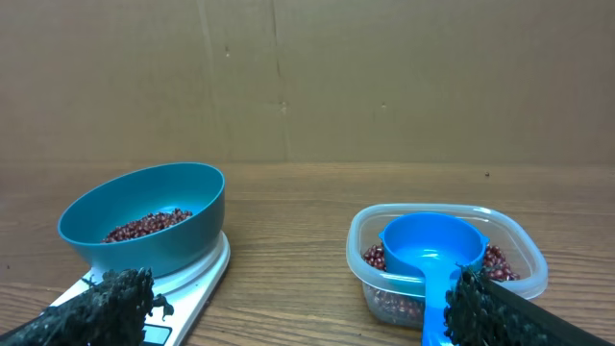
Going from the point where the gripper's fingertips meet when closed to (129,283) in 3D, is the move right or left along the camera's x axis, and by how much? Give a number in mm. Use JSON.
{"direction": "left", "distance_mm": 47}

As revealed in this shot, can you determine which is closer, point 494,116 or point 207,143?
point 494,116

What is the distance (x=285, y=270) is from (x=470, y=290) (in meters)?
0.299

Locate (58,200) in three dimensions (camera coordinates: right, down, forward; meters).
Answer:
(-0.463, 0.054, 0.579)

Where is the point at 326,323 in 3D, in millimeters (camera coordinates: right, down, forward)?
(21, 145, 297)

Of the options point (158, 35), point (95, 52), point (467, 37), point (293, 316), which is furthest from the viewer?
point (95, 52)

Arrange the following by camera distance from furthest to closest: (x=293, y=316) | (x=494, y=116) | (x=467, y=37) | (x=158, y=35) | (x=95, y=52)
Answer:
(x=95, y=52) > (x=158, y=35) > (x=494, y=116) > (x=467, y=37) > (x=293, y=316)

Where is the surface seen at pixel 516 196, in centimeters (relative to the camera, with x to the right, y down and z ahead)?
(32.2, 3.8, 46.9)

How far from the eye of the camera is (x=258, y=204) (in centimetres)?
50.8

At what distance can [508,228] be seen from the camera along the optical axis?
29.4cm

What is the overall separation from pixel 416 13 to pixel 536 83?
0.229 meters

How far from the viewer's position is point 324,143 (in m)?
0.625

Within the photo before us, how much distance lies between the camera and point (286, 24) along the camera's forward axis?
1.799ft

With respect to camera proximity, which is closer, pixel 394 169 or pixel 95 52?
pixel 394 169

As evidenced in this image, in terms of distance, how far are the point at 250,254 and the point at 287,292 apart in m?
0.083

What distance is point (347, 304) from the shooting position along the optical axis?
314 millimetres

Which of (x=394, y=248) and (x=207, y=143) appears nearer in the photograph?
(x=394, y=248)

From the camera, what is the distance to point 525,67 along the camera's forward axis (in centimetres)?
50.2

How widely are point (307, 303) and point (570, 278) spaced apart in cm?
27.5

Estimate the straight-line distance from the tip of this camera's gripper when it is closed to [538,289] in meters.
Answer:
0.226

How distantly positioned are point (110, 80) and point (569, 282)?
0.826 metres

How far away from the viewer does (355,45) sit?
0.540 metres

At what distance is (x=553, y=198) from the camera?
0.456 m

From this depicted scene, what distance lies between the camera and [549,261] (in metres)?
0.342

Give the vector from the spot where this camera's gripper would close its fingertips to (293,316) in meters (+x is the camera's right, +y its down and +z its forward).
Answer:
(-0.011, 0.108, 0.212)

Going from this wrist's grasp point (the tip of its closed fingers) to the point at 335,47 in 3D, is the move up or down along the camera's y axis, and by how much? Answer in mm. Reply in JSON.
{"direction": "up", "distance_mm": 253}

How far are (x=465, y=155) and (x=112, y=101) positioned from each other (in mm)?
740
